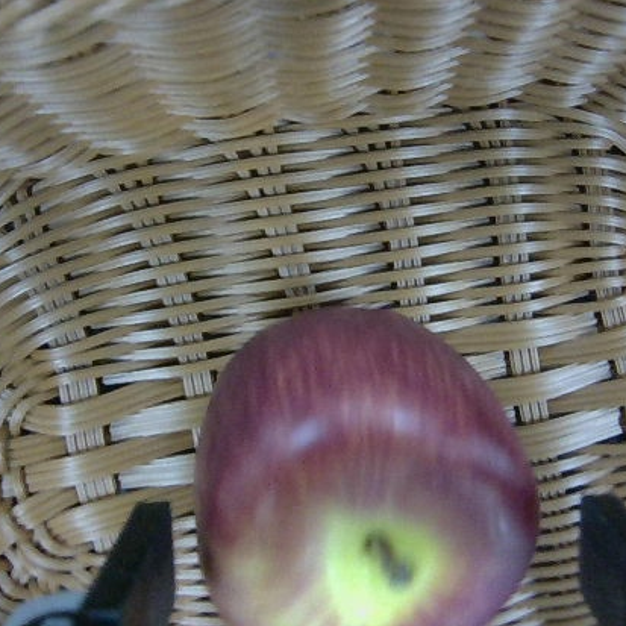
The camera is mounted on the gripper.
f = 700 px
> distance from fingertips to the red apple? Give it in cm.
I'd put it at 3.1 centimetres.
